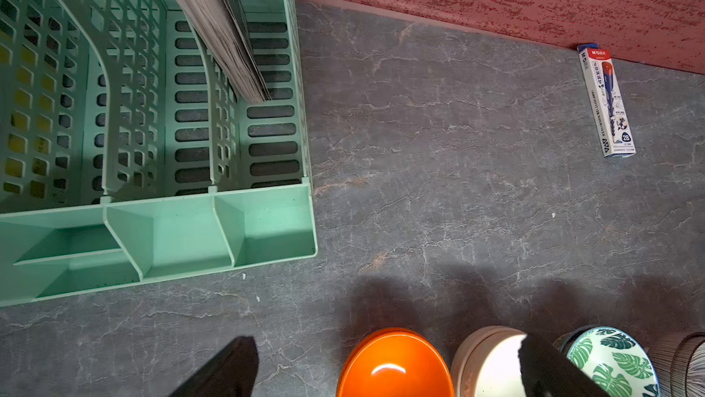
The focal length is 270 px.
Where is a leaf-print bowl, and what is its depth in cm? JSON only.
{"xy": [604, 352], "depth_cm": 33.8}
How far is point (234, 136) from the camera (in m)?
0.318
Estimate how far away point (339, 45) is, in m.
0.399
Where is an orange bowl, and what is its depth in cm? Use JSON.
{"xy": [393, 394], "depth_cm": 29.6}
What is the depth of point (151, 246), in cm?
27.5
